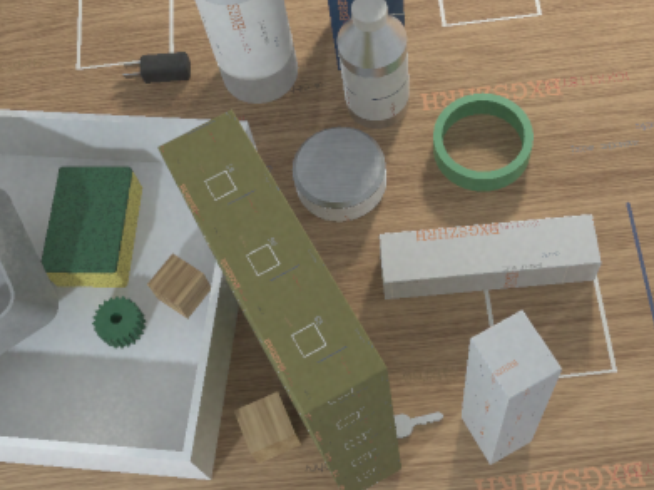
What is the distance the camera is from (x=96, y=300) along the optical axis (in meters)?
0.863

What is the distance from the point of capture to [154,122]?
85.0 cm

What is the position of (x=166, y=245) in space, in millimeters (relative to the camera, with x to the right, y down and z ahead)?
(-148, 0, 879)

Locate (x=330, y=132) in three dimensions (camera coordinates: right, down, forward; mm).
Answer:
(3, -103, 874)

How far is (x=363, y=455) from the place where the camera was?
2.186ft

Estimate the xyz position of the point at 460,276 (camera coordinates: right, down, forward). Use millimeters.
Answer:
(114, 27, 800)

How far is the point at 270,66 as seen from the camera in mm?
889

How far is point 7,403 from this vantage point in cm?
83.1

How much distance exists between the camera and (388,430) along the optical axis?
643mm

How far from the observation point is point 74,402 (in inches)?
32.49

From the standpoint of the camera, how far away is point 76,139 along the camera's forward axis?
89.3cm

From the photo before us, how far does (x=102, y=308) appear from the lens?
32.91 inches
